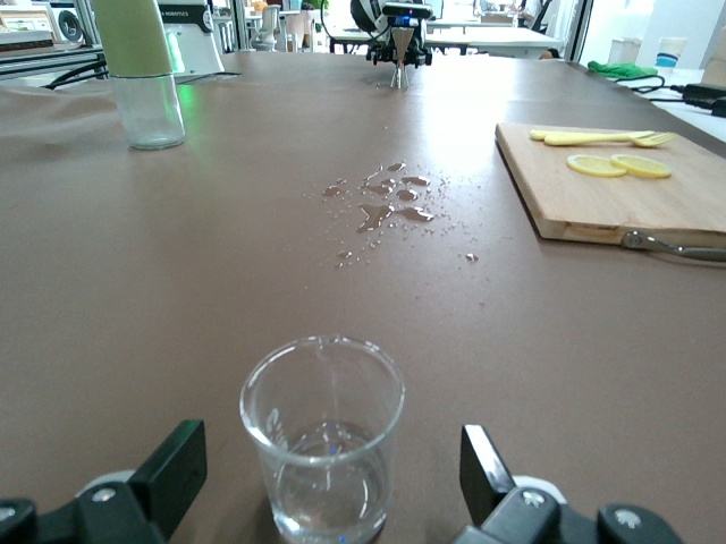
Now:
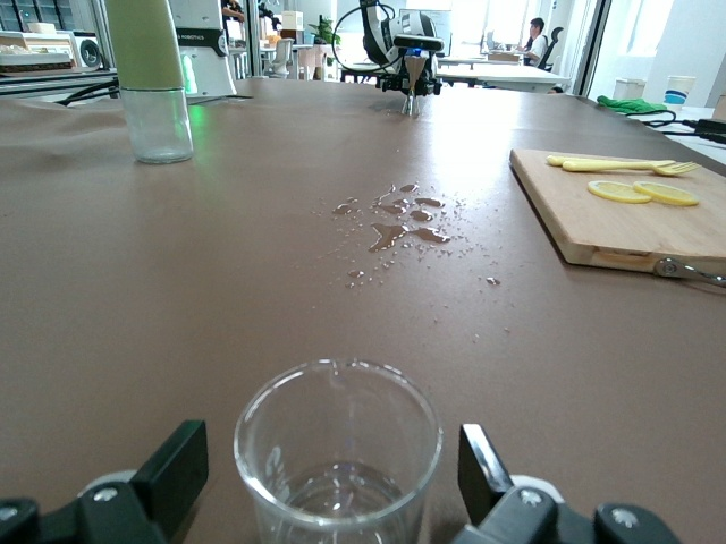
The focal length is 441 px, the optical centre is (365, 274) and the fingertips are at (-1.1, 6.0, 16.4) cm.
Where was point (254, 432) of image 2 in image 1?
[255, 397]
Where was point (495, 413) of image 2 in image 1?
[466, 377]
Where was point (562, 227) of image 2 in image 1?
[538, 203]
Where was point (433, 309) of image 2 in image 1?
[415, 286]
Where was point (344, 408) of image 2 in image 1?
[329, 377]
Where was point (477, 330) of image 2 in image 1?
[454, 304]
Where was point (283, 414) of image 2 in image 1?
[278, 383]
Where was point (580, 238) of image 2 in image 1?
[553, 214]
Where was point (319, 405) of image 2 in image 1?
[308, 375]
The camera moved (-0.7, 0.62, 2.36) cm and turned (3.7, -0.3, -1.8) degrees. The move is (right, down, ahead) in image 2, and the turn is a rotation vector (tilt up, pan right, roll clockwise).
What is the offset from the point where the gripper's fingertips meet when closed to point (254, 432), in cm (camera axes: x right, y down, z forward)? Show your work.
Match in image 1: (255, 397)
Lens distortion: small
Without the rotation = (255, 397) rotated by (-3.7, 0.3, 1.8) degrees = (251, 425)
Parallax in y = 425 - 432 = -7 px, too small to triangulate
Estimated depth ≈ 16.7 cm
Right of the camera = (x - centre x) · depth / focal length = (254 - 365) · 16.7 / 441 = -4.2 cm
Down from the camera = (y - centre y) · depth / focal length = (432 - 274) · 16.7 / 441 = 6.0 cm
Offset = (right, down, depth) - fingertips = (-4.2, 6.0, 16.7) - (-1.1, 6.0, 16.4) = (-3.1, 0.0, 0.3) cm
Between the fingers? maybe
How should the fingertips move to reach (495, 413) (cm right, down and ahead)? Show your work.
Match in image 1: (466, 377)
Lens distortion: small
Without the rotation = (466, 377) rotated by (-3.7, 0.3, 1.8) degrees = (466, 411)
Parallax in x = 466 - 495 = -29 px
Pixels from centre = 466 - 365 = 101 px
Depth = (focal length · move right - pixels from centre · move ahead) / parallax = (441 · (-0.7) - 101 · 2.36) / (-29) = (-308.7 - 238.36) / (-29) = -547.06 / (-29) = 18.9 cm
Right of the camera = (x - centre x) · depth / focal length = (495 - 365) · 18.9 / 441 = 5.6 cm
Down from the camera = (y - centre y) · depth / focal length = (413 - 274) · 18.9 / 441 = 6.0 cm
Offset = (right, down, depth) - fingertips = (5.6, 6.0, 18.9) - (-1.1, 6.0, 16.4) = (6.7, 0.0, 2.5) cm
Between the fingers? no
